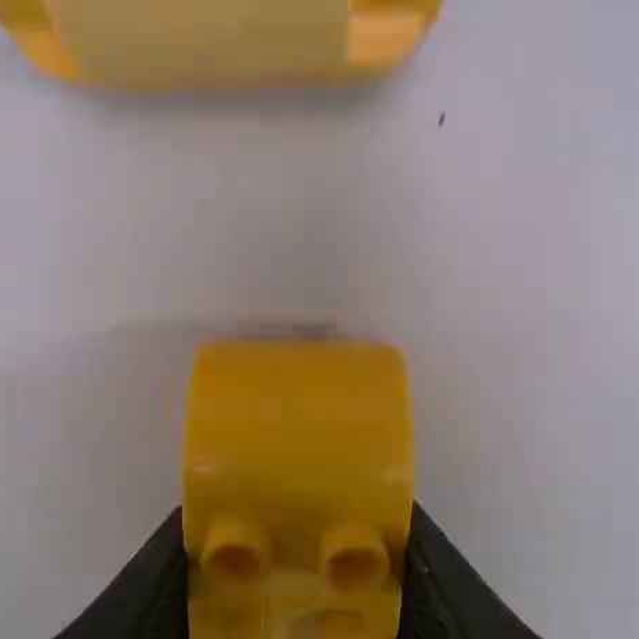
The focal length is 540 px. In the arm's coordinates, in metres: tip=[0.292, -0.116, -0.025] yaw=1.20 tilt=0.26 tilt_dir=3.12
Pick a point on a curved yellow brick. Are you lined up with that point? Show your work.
Curved yellow brick: at (298, 414)
Spot straight below the gripper: (296, 532)
Gap right in the image: about 0.002 m
Gap up in the image: about 0.026 m
Image right, in the arm's axes = (cos(yaw), sin(yaw)) = (cos(1.20), sin(1.20)) = (0.362, 0.932)
Image up, in the arm's axes = (-sin(yaw), cos(yaw)) = (-0.932, 0.362)
Move = gap right * image right + gap up * image up = 0.002 * (0.362, 0.932) + 0.026 * (-0.932, 0.362) = (-0.024, 0.011) m
Target = tip + move = (0.292, -0.116) + (-0.024, 0.011) = (0.268, -0.105) m
Length of the move = sqrt((-0.024)^2 + 0.011^2) = 0.026 m
Lined up (within 0.02 m)? 0.026 >= 0.02, so no
